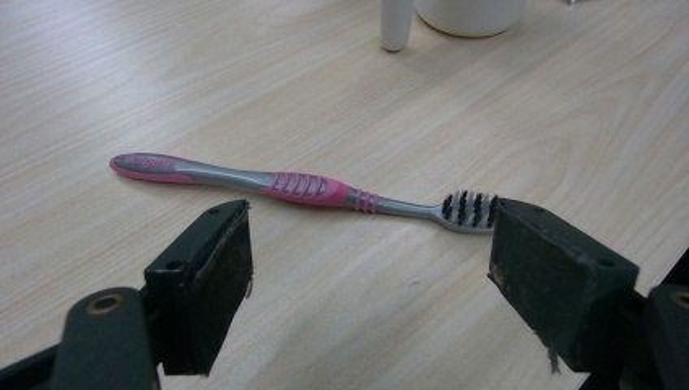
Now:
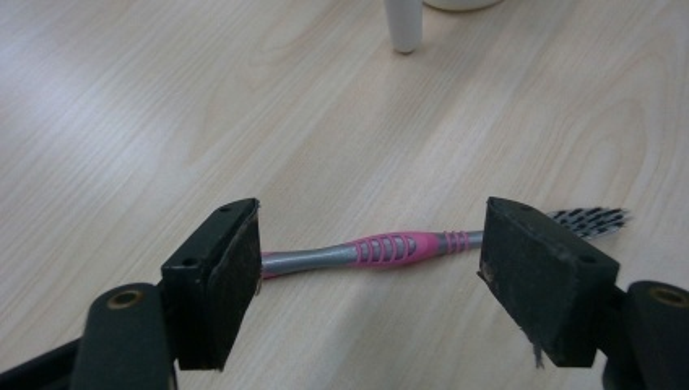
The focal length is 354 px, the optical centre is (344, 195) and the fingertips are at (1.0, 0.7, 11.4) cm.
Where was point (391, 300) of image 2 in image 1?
[289, 235]
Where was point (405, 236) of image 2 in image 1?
[321, 179]
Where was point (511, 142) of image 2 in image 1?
[450, 142]
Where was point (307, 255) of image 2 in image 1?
[229, 173]
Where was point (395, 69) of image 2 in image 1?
[376, 60]
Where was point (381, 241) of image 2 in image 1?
[298, 177]
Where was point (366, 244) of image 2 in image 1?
[284, 176]
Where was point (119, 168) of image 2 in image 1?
[98, 66]
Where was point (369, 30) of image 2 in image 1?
[368, 26]
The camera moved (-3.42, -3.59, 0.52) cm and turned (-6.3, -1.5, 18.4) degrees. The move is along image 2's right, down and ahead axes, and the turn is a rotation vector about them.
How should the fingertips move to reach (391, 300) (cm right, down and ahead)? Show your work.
In image 1: (289, 235)
Lens distortion: small
Corrected for the turn = (289, 235) rotated by (6.3, 1.5, -18.4) degrees = (308, 210)
Shift in y = 210 - 300 = -90 px
Pixels from centre = 210 - 195 = 15 px
Depth = (focal length * move down - pixels from centre * move ahead) / shift = (354 * (-3.59) - 15 * 0.52) / (-90) = (-1270.86 - 7.8) / (-90) = -1278.66 / (-90) = 14.2 cm
Right of the camera = (x - centre x) * depth / focal length = (391 - 344) * 14.2 / 354 = 1.9 cm
Down from the camera = (y - centre y) * depth / focal length = (300 - 195) * 14.2 / 354 = 4.2 cm
From the fingertips = (right, down, depth) - fingertips = (1.9, 4.2, 14.2) - (1.0, 0.7, 11.4) = (0.9, 3.5, 2.8) cm
Would closing now pinch that exact spot? no
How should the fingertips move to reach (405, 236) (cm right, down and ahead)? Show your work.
In image 1: (321, 179)
Lens distortion: small
Corrected for the turn = (321, 179) rotated by (6.3, 1.5, -18.4) degrees = (320, 147)
Shift in y = 147 - 236 = -89 px
Pixels from centre = 147 - 195 = -48 px
Depth = (focal length * move down - pixels from centre * move ahead) / shift = (354 * (-3.59) - (-48) * 0.52) / (-89) = (-1270.86 - (-24.96)) / (-89) = -1245.9 / (-89) = 14.0 cm
Right of the camera = (x - centre x) * depth / focal length = (405 - 344) * 14.0 / 354 = 2.4 cm
Down from the camera = (y - centre y) * depth / focal length = (236 - 195) * 14.0 / 354 = 1.6 cm
From the fingertips = (right, down, depth) - fingertips = (2.4, 1.6, 14.0) - (1.0, 0.7, 11.4) = (1.4, 0.9, 2.6) cm
Would closing now pinch that exact spot? no
